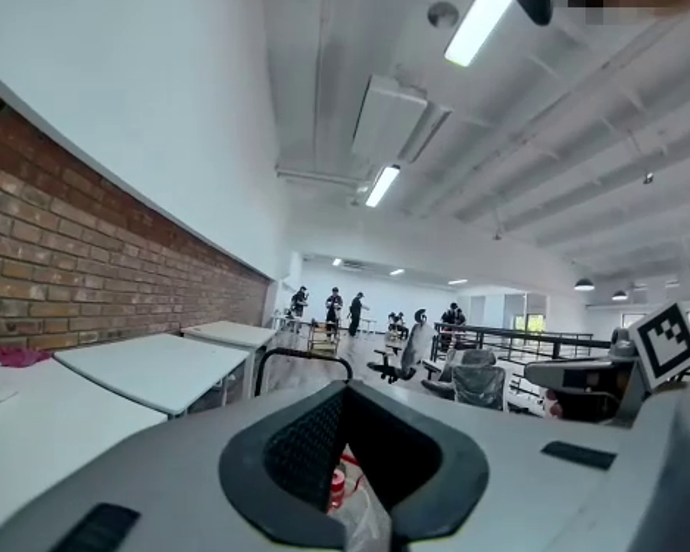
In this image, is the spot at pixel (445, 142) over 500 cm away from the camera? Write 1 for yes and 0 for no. 0
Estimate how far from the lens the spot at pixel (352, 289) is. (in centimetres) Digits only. 509.1
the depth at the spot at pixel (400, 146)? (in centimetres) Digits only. 203.2
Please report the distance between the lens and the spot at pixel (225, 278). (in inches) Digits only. 83.4
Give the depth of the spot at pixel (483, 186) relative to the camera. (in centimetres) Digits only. 338.9
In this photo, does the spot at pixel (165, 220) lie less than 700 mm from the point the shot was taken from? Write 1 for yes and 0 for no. 0
